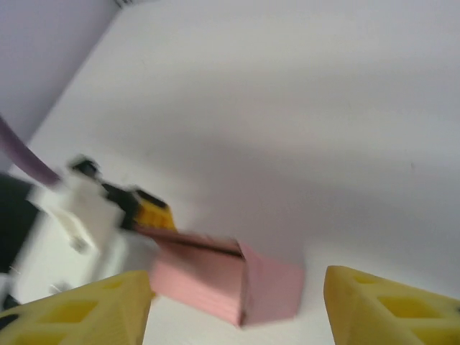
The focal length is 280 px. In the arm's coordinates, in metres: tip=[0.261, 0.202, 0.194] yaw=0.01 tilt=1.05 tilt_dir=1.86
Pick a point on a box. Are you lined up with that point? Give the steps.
Box: pixel (230, 280)
Going straight down, the gripper lands at: (327, 311)
Error right in the picture ≈ -0.035 m
Error up in the picture ≈ 0.011 m
Picture right, in the arm's axes = (cos(yaw), sin(yaw)) = (cos(0.01), sin(0.01)) = (1.000, 0.010)
Picture up, in the arm's axes = (-sin(yaw), cos(yaw)) = (-0.010, 1.000)
Move = error right * picture right + error up * picture up = -0.035 * (1.000, 0.010) + 0.011 * (-0.010, 1.000) = (-0.035, 0.011) m
New position = tip + move = (0.261, 0.202) + (-0.035, 0.011) = (0.226, 0.213) m
Distance to move = sqrt((-0.035)^2 + 0.011^2) = 0.037 m
Lined up (within 0.02 m)? 0.037 >= 0.02, so no
